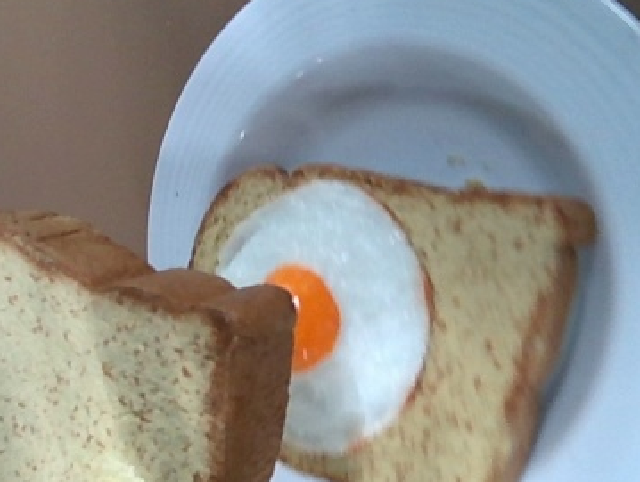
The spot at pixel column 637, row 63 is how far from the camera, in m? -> ~0.188 m
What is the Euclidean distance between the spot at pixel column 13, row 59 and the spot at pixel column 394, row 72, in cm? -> ~27.8 cm
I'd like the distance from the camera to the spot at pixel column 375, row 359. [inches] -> ~8.8 in
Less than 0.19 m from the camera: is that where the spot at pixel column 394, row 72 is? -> no
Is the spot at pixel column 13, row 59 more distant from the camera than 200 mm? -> yes
